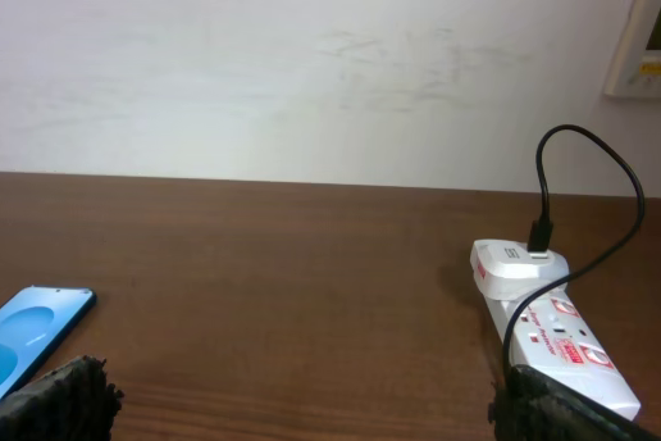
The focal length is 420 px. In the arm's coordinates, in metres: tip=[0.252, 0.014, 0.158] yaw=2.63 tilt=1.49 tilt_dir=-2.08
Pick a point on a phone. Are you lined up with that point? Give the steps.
Phone: at (1, 353)
Going straight down, the gripper lands: below the image
Offset right in the image ≈ -0.236 m
Offset up in the image ≈ 0.162 m
Image right, in the arm's axes = (cos(yaw), sin(yaw)) = (cos(2.63), sin(2.63)) = (-0.872, 0.490)
Image up, in the arm's axes = (-sin(yaw), cos(yaw)) = (-0.490, -0.872)
Move = offset right * image right + offset up * image up = -0.236 * (-0.872, 0.490) + 0.162 * (-0.490, -0.872) = (0.126, -0.257) m
New position = tip + move = (0.252, 0.014) + (0.126, -0.257) = (0.378, -0.243) m
Length of the move = sqrt(0.126^2 + (-0.257)^2) = 0.286 m
Lined up (within 0.02 m)? 0.286 >= 0.02, so no
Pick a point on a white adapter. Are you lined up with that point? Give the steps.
White adapter: at (555, 345)
Going straight down, the gripper lands: below the image
Offset right in the image ≈ 0.179 m
Offset up in the image ≈ 0.157 m
Image right, in the arm's axes = (cos(yaw), sin(yaw)) = (cos(2.63), sin(2.63)) = (-0.872, 0.490)
Image up, in the arm's axes = (-sin(yaw), cos(yaw)) = (-0.490, -0.872)
Move = offset right * image right + offset up * image up = 0.179 * (-0.872, 0.490) + 0.157 * (-0.490, -0.872) = (-0.233, -0.049) m
New position = tip + move = (0.252, 0.014) + (-0.233, -0.049) = (0.019, -0.035) m
Length of the move = sqrt((-0.233)^2 + (-0.049)^2) = 0.238 m
Lined up (within 0.02 m)? 0.238 >= 0.02, so no
